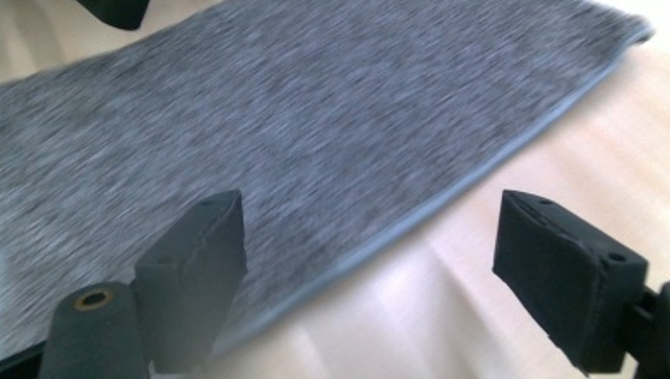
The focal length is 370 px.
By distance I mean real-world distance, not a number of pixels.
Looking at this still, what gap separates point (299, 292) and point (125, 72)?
0.14 m

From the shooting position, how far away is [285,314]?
12.0cm

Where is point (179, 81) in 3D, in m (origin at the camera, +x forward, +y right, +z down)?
(0.175, -0.073, -0.051)

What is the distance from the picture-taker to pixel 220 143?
156 millimetres

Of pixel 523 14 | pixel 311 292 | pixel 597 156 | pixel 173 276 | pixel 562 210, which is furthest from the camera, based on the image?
pixel 523 14

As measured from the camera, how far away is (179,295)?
0.206 feet

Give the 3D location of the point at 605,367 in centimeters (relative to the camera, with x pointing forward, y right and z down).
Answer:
(6.9, 5.1, 3.4)

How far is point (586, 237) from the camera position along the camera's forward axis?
0.235ft

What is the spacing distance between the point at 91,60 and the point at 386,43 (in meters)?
0.15

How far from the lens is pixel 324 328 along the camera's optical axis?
0.12m

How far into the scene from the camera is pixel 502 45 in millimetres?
180

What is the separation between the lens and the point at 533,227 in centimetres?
8.0

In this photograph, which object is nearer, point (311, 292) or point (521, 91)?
point (311, 292)

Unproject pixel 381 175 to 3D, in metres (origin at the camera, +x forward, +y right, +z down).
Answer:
(0.146, 0.018, -0.005)

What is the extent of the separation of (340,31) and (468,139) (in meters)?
0.09

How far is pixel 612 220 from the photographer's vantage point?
136 mm

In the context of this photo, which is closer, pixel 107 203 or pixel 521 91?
pixel 107 203

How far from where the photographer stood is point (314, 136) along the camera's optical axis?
0.15 meters

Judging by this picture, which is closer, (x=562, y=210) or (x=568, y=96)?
(x=562, y=210)

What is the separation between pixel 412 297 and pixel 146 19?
0.651 feet

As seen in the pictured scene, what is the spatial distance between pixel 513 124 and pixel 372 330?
10.5 cm

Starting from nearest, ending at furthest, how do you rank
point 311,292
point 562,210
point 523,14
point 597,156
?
1. point 562,210
2. point 311,292
3. point 597,156
4. point 523,14

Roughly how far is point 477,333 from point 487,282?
18mm
